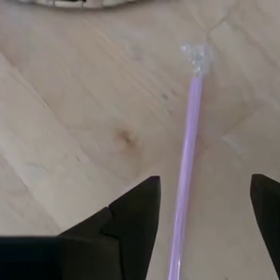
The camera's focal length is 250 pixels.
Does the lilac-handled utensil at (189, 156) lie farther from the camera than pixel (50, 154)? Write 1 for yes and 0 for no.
0
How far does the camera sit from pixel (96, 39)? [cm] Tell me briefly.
Looking through the camera, pixel (96, 39) is about 14.2 centimeters away.
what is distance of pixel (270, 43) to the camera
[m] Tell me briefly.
Pixel (270, 43) is at a depth of 0.110 meters.
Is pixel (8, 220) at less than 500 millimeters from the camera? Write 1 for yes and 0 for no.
1
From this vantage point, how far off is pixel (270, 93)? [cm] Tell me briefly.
The distance between the lens and pixel (270, 93) is 11.3 centimeters.
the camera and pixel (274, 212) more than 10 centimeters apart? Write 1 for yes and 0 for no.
0
